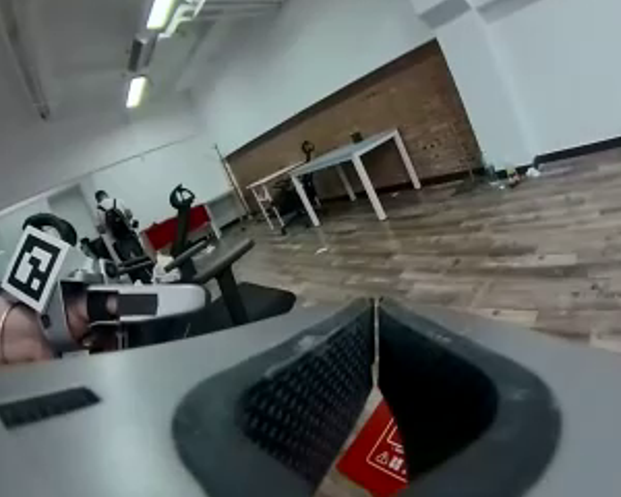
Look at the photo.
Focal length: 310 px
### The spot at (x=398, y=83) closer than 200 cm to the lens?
Nope.

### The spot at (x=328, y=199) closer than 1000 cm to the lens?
Yep.

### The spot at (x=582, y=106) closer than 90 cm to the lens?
Nope.

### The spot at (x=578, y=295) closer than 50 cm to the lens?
Nope.

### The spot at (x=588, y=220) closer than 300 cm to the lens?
Yep.

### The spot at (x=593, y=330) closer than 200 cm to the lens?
Yep.

